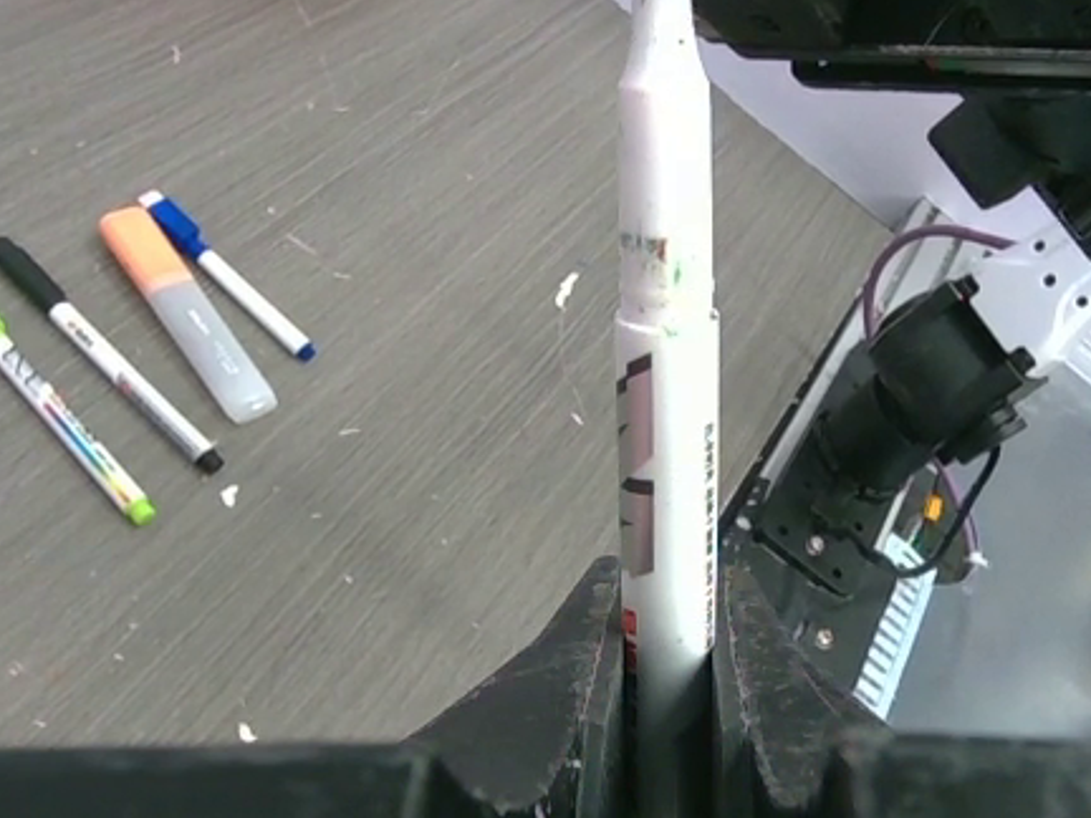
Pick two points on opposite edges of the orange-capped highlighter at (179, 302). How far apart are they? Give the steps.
Real size ≈ 11.8 cm
Endpoints: (115, 211), (259, 415)
Size in pixels = √((259 − 115)² + (415 − 211)²) = 250 px
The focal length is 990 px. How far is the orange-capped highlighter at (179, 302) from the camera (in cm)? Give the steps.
Distance = focal length × real size ÷ size in pixels = 990 × 11.8 ÷ 250 = 46.7 cm
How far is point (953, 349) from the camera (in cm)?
50.5
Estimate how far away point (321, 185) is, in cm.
53.9
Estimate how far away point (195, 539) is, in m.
0.416
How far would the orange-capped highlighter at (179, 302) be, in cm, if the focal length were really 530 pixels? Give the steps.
Distance = focal length × real size ÷ size in pixels = 530 × 11.8 ÷ 250 = 25.0 cm
